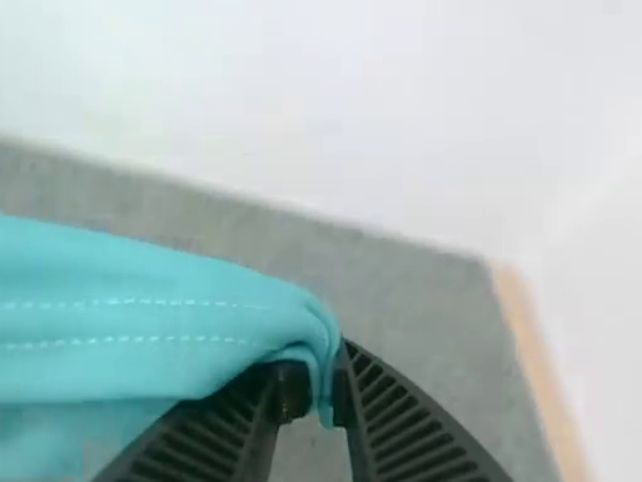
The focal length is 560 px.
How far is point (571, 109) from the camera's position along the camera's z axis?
563mm

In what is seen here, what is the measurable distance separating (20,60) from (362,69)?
0.933ft

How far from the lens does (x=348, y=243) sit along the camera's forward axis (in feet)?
2.07

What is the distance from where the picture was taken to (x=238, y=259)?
54.8 centimetres

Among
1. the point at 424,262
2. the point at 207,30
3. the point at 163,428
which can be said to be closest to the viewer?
the point at 163,428

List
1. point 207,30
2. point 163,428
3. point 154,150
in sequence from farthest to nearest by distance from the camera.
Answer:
point 154,150
point 207,30
point 163,428

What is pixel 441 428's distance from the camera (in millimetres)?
97

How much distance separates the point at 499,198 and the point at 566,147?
0.09 metres

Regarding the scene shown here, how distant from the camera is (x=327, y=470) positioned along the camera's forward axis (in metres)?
0.44

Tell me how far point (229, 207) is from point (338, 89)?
0.17 metres

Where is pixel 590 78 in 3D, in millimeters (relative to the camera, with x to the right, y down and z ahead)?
(260, -157, 536)

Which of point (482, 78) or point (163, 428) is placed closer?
point (163, 428)

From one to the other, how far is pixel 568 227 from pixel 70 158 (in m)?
0.56

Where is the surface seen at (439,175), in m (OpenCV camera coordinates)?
(0.131, -0.072, 0.617)

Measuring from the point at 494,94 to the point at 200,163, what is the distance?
0.30m

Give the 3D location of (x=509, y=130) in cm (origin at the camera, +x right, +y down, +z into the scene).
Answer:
(19.5, -11.4, 57.7)

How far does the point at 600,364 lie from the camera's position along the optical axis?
0.61 meters

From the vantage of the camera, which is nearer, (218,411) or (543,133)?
(218,411)

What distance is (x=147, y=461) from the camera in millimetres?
89

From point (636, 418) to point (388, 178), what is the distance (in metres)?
0.36

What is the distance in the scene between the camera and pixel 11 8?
45.1cm

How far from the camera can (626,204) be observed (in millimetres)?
609

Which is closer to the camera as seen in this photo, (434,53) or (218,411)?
(218,411)
